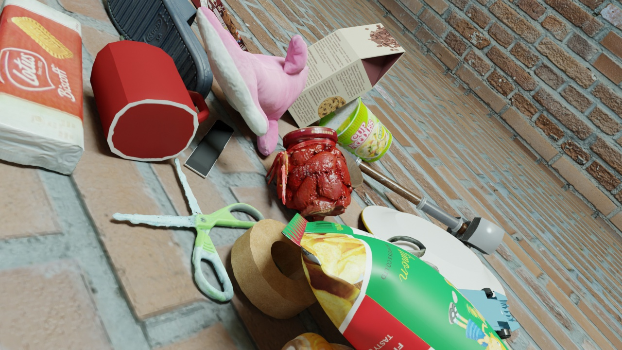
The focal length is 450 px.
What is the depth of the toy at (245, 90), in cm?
58.6
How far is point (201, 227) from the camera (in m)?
0.421
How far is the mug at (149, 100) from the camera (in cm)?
46.7
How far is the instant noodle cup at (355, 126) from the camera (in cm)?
79.1
